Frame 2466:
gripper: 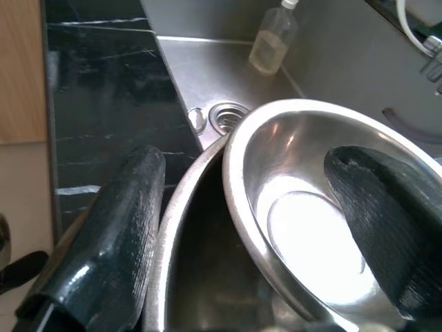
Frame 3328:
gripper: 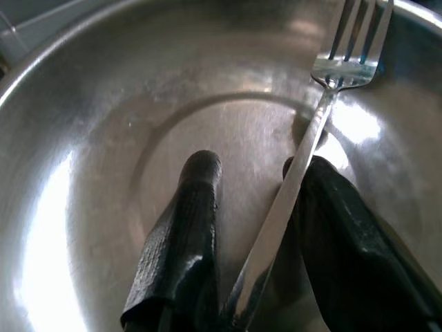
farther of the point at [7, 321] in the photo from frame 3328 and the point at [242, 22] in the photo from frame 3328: The point at [242, 22] in the photo from frame 3328
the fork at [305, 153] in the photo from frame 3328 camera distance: 0.098 m
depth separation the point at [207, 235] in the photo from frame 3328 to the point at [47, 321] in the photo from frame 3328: 0.024 m
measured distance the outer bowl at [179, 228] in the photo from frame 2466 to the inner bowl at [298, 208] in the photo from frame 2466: 0.089 m
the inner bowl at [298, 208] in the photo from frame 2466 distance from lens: 0.159 m
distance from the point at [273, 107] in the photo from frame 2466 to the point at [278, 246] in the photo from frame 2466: 0.071 m
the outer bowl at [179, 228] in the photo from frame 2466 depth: 0.092 m
